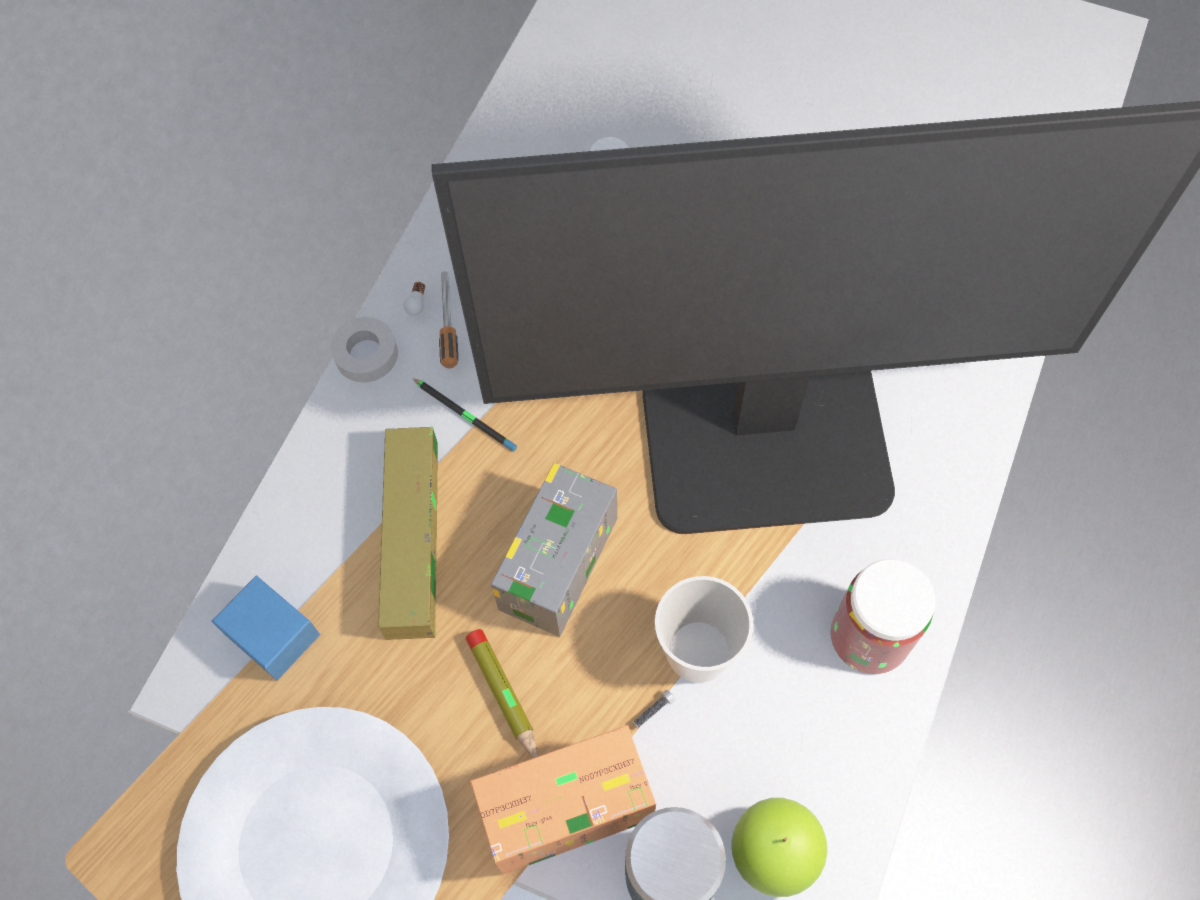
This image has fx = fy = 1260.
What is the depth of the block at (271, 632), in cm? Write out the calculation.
Physical size ≈ 7.5 cm
Edges: (233, 598), (299, 656)
Size in pixels = √((299 - 233)² + (656 - 598)²) = 88 px
Distance = focal length · physical size / size in pixels = 1260 · 7.5 / 88 = 107.4 cm
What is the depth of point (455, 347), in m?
1.221
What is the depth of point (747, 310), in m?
0.953
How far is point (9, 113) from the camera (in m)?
2.224
